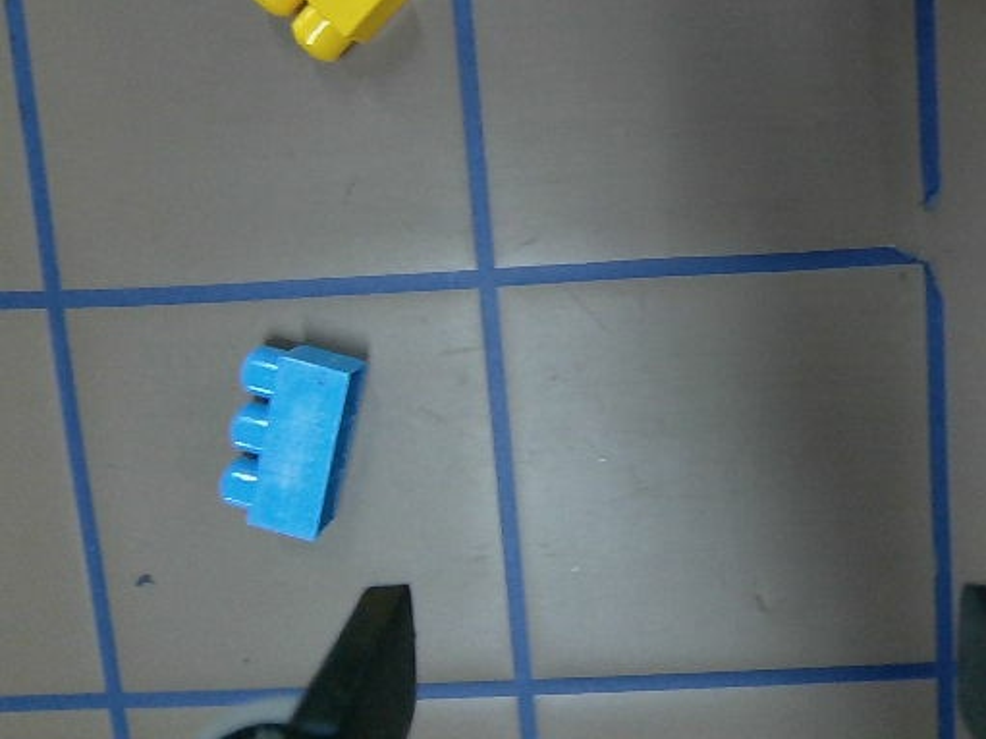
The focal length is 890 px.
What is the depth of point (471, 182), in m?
0.480
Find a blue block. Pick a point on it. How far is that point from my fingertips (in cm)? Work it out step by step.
Where the fingertips would meet: pixel (691, 600), depth ~ 16.0 cm
Blue block: pixel (294, 435), depth ~ 47.4 cm
Forward = object depth - fingertip depth = 47.4 - 16.0 = 31.4 cm
Right of the fingertips ~ -18.6 cm
Down from the fingertips ~ 2.5 cm
Distance = sqrt(forward**2 + right**2 + down**2) = sqrt(31.4**2 + (-18.6)**2 + 2.5**2) = 36.6 cm
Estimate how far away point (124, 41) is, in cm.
47.4
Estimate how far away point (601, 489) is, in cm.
49.9
